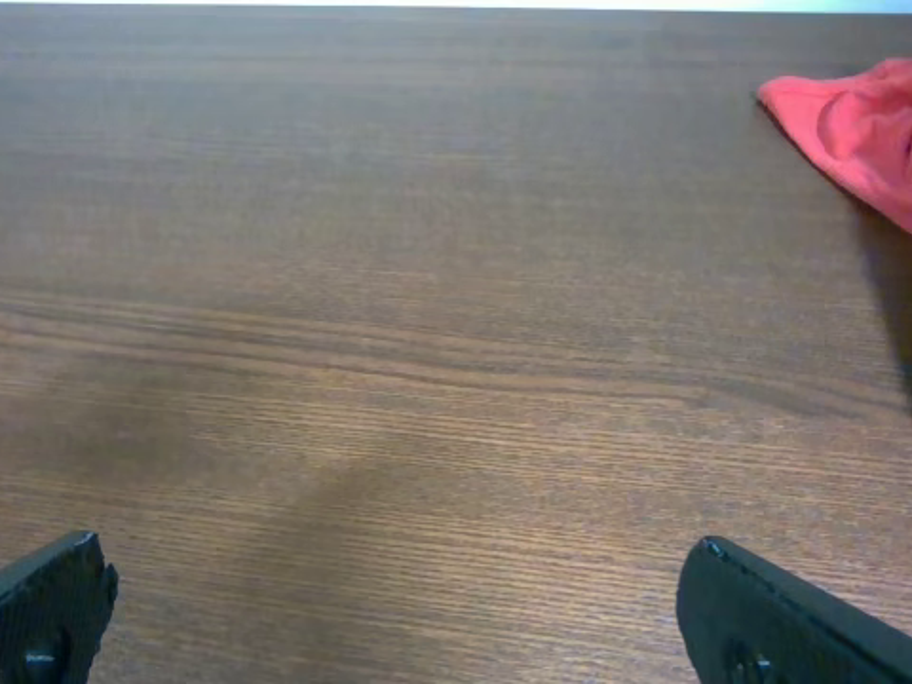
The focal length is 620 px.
Estimate the left/right move needed to align the gripper with the fabric at (x=869, y=122). [mm] A rough figure will do. -> right by 285 millimeters
If the hand keeps moving straight where it points, how far until the fingertips are level with the fabric at (x=869, y=122) (mm)? A rough figure will do. -> roughly 321 millimeters
To aim straight at the fabric at (x=869, y=122), how far up or down in the gripper's own frame should the gripper travel (mm)? A rough figure will do. -> up by 38 millimeters
